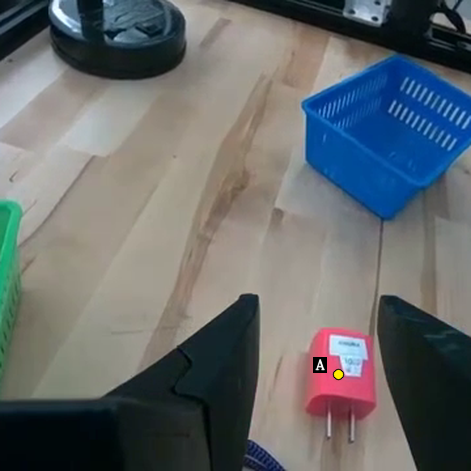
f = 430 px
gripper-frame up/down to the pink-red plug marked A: down: 3.2 inches
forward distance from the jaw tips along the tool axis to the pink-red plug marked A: 3.2 inches
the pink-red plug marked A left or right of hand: right
